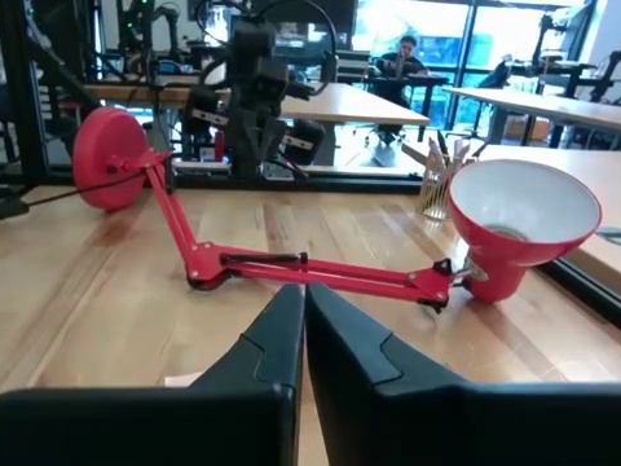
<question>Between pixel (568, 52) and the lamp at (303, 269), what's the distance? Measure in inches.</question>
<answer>167.2 inches</answer>
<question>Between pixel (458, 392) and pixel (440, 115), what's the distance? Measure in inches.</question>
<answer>162.2 inches</answer>
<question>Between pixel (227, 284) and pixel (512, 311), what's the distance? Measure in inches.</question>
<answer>11.6 inches</answer>
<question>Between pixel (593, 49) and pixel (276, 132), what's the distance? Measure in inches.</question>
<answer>158.6 inches</answer>
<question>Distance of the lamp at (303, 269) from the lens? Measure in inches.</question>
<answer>16.9 inches</answer>
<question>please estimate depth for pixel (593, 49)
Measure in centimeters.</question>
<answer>356.3 centimeters</answer>
